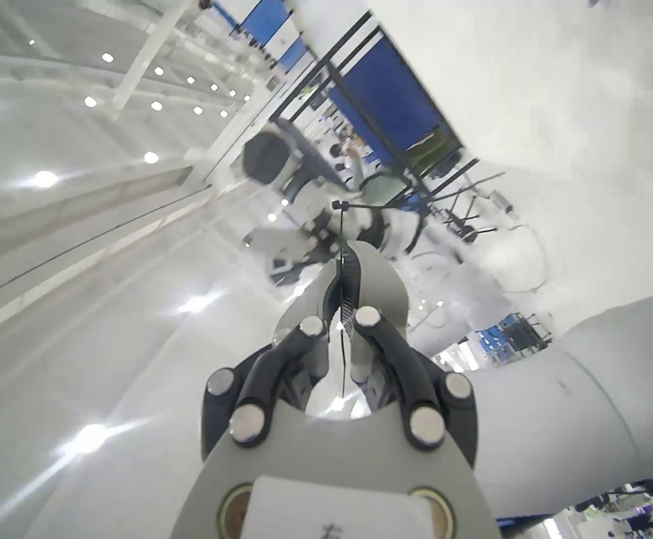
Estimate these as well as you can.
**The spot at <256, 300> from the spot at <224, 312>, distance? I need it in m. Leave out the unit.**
0.66

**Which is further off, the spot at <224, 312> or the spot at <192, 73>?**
spot at <192, 73>

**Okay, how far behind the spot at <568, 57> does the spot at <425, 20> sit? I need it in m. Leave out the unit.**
0.17

